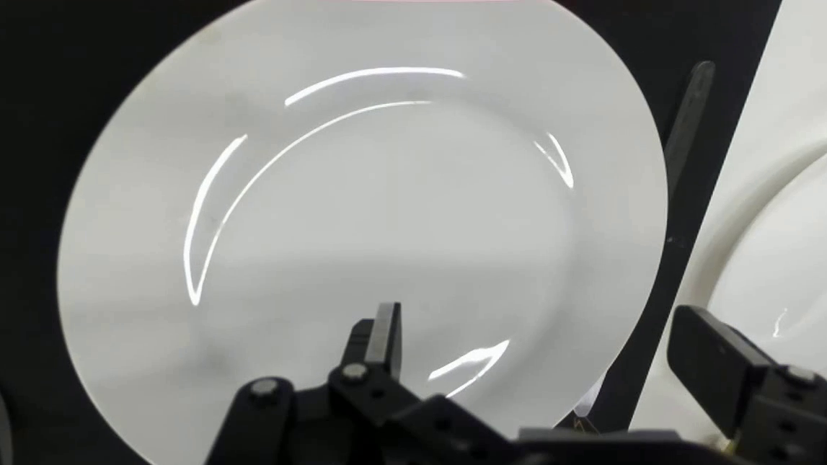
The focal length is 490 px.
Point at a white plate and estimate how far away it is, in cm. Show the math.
Location: (365, 153)
Edges: (59, 267), (664, 175)
Span in pixels = √((664 - 59)² + (267 - 175)²) = 612 px
Real span ≈ 22.6 cm
Distance from the camera = focal length · real span / span in pixels = 490 · 22.6 / 612 = 18.1 cm
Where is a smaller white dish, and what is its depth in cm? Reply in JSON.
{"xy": [810, 285], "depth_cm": 33.4}
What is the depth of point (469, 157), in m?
0.197
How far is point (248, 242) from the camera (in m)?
0.186
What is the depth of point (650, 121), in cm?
19.6
